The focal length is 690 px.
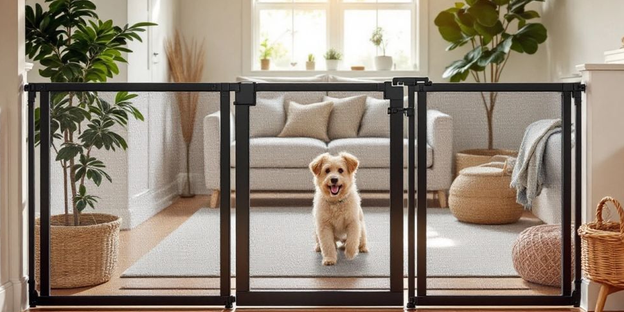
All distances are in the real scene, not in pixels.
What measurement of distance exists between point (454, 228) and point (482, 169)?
0.25 metres

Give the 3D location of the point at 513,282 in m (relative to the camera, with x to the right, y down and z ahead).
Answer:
(0.77, 0.48, 2.61)

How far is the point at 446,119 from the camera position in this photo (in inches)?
100

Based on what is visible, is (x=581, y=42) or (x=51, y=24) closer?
(x=51, y=24)

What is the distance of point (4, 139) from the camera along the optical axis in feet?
8.28

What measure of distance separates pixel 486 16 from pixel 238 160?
332 centimetres

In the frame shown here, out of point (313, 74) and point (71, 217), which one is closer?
point (71, 217)

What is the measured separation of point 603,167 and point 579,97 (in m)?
0.27

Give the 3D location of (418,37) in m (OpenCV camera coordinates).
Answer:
(0.92, -1.03, 5.98)

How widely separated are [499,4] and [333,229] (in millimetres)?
3364

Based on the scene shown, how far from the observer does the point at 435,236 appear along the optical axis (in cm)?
256

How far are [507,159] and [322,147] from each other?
2.28 ft

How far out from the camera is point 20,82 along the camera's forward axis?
2562 mm

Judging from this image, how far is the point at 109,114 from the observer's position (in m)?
2.61

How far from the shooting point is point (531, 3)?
5.79 m

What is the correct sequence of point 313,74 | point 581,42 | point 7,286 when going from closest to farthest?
point 7,286, point 581,42, point 313,74

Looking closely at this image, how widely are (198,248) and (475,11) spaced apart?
3526 millimetres

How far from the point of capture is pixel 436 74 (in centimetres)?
595

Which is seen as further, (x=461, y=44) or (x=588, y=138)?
(x=461, y=44)

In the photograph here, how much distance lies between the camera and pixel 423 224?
8.40 ft

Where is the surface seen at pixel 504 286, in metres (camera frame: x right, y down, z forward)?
(0.73, 0.49, 2.60)

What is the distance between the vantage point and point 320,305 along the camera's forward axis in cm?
257

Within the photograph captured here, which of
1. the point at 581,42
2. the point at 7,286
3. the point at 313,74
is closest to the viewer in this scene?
the point at 7,286
